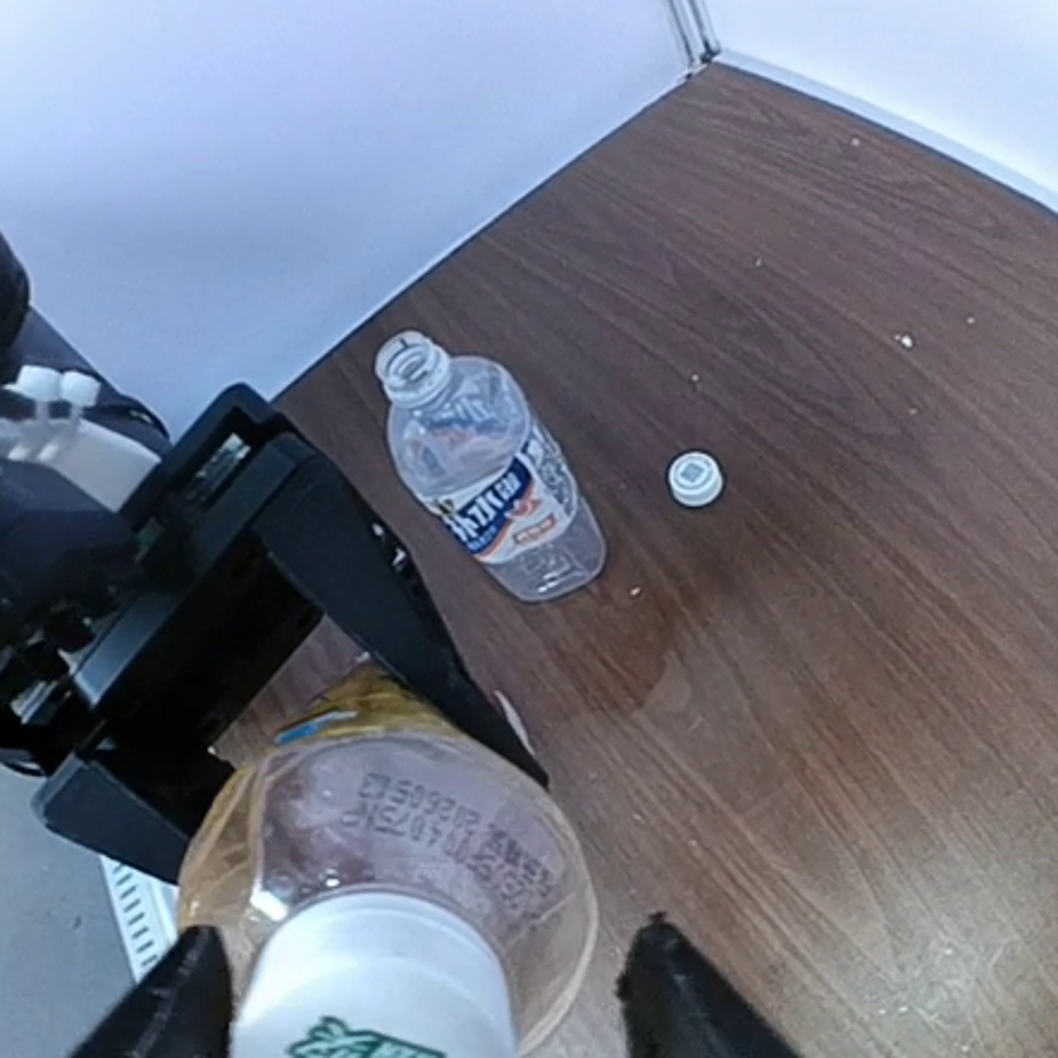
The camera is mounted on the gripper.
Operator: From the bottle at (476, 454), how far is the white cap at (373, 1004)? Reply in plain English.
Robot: approx 30.6 cm
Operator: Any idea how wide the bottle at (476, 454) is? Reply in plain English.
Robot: Maybe 6.6 cm.
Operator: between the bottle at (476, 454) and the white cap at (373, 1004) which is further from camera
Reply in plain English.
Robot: My answer is the bottle.
